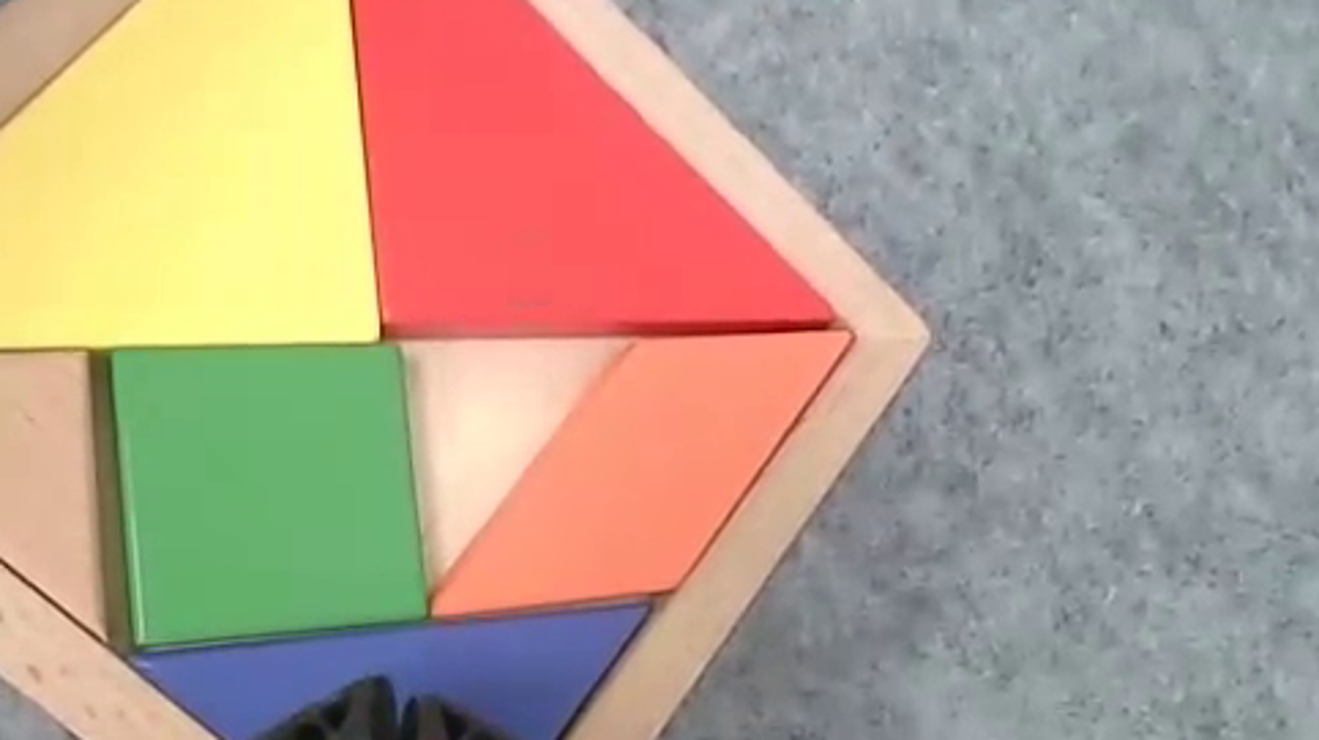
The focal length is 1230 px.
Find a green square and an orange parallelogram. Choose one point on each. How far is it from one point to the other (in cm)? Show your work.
Green square: at (263, 487), depth ≈ 15.1 cm
Orange parallelogram: at (645, 457), depth ≈ 16.9 cm
Gap in the image plane ≈ 5.0 cm
Depth gap = 16.9 − 15.1 = 1.8 cm
Distance = √(gap in the image plane² + depth gap²) = √(5.0² + 1.8²) = 5.3 cm
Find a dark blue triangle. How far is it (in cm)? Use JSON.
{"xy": [416, 664], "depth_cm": 15.6}
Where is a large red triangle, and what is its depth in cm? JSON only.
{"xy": [522, 176], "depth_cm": 16.8}
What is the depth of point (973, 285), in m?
0.20
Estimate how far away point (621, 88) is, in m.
0.17
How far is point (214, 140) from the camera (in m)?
0.15
